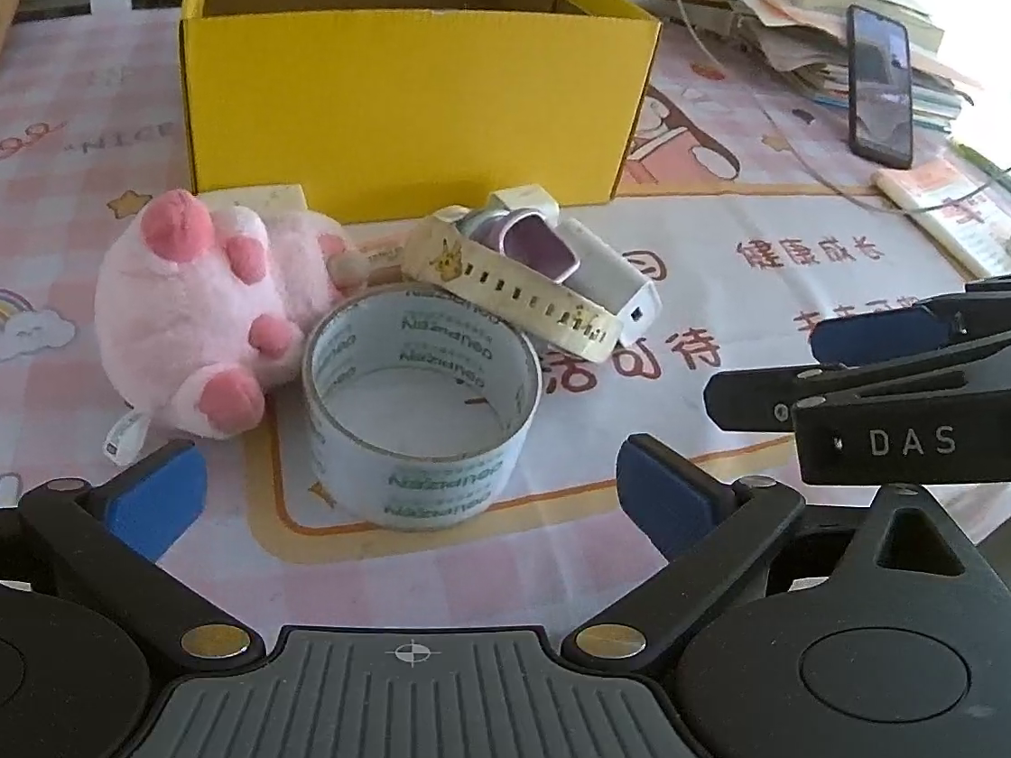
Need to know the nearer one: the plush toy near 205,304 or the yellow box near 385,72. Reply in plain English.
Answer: The plush toy is closer.
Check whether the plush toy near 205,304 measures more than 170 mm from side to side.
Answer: No
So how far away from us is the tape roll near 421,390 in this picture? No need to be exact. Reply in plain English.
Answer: Maybe 277 mm.
